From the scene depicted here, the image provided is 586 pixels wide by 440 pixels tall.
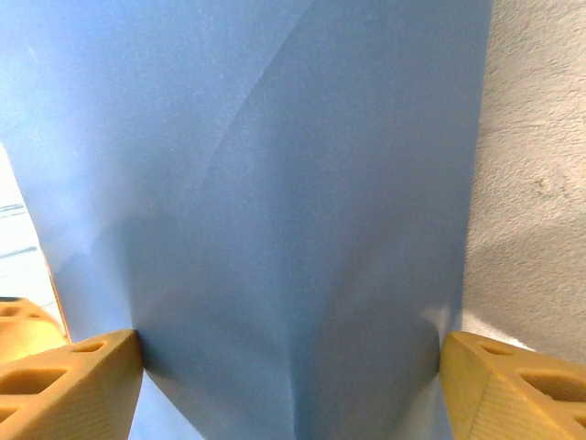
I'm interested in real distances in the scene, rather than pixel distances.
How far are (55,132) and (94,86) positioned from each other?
29mm

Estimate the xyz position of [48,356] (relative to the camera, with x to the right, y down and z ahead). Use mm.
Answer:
(-52, 30, 76)

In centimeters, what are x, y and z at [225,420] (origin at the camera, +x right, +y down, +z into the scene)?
(-1.4, 4.4, 7.8)

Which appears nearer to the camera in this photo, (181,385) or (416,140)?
(416,140)

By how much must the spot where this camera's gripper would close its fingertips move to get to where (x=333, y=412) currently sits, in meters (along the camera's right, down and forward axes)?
(0.007, 0.002, -0.028)

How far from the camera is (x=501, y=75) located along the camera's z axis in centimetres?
8.2

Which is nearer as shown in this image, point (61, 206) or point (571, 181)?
point (571, 181)

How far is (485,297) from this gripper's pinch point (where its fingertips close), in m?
0.054

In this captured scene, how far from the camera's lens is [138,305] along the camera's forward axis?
86 mm

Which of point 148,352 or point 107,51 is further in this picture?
point 148,352

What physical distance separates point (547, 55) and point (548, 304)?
2.26 inches

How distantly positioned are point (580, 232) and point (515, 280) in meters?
0.019

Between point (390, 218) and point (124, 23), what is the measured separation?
54 mm

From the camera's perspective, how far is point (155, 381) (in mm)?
98

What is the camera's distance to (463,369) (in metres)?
0.082

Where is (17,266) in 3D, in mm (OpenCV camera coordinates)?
(-444, 79, 582)

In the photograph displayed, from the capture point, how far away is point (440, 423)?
10.5 cm

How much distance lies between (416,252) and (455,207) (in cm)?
1.9

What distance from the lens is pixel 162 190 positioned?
64 mm

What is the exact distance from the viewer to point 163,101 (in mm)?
56

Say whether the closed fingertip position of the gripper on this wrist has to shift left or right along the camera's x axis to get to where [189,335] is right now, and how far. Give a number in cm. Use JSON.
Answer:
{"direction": "left", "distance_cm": 2.1}

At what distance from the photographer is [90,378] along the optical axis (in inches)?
2.78

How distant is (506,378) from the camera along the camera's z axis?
0.221 feet

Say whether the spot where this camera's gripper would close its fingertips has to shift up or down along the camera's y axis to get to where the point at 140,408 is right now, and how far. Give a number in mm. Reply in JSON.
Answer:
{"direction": "down", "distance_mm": 28}
